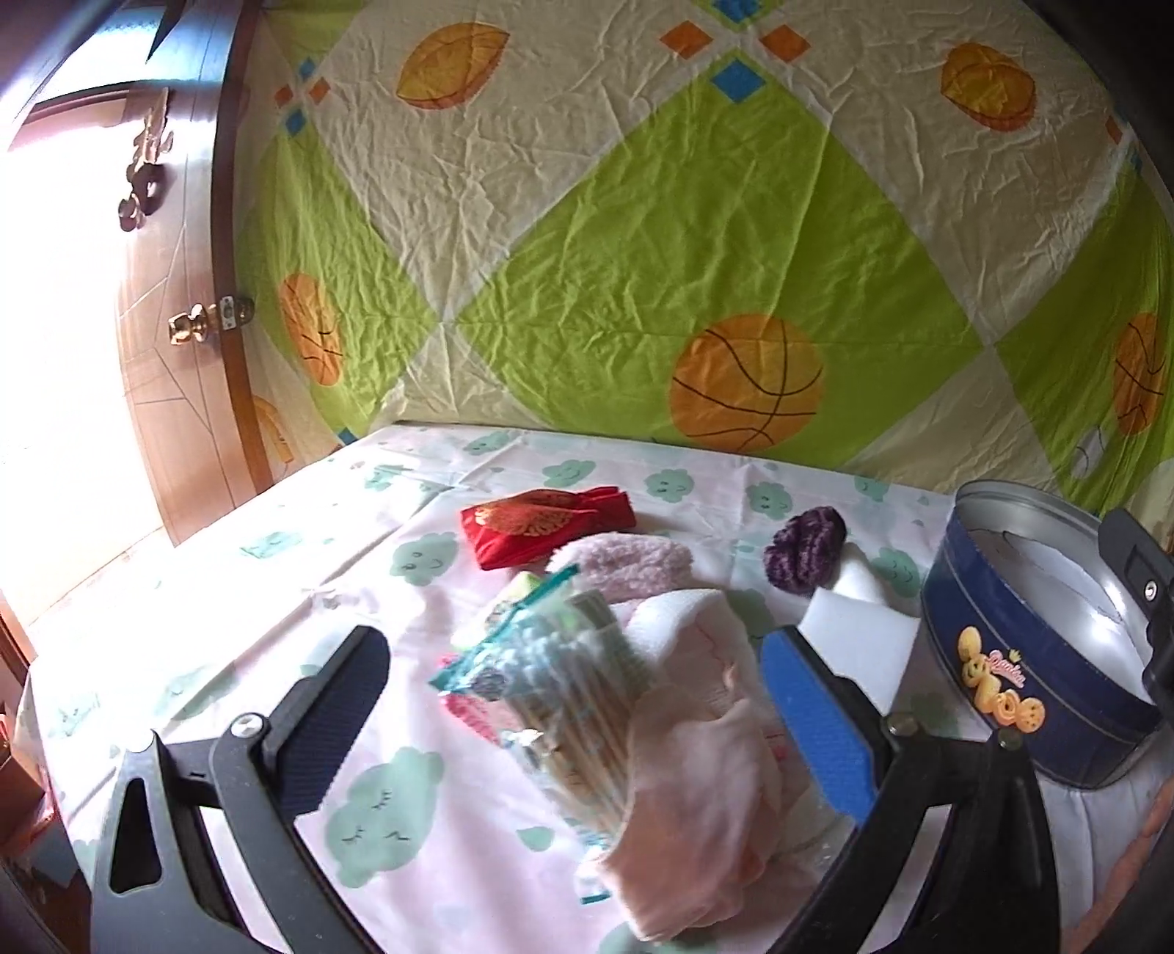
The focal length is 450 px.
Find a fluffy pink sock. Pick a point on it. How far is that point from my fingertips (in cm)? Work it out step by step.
Where the fingertips would meet: at (573, 618), depth ≈ 13.1 cm
Fluffy pink sock: at (632, 566), depth ≈ 20.9 cm
Forward = object depth - fingertip depth = 20.9 - 13.1 = 7.8 cm
Right of the fingertips ≈ 2.8 cm
Down from the fingertips ≈ -0.5 cm
Distance = √(forward² + right² + down²) = √(7.8² + 2.8² + (-0.5)²) = 8.3 cm
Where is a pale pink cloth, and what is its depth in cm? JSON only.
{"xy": [698, 778], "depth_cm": 11.7}
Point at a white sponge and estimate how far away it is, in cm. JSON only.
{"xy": [859, 632], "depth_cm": 16.7}
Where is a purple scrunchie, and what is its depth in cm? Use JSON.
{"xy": [804, 551], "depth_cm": 24.1}
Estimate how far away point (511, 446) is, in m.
0.489
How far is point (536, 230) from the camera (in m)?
0.370
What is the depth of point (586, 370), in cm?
43.0
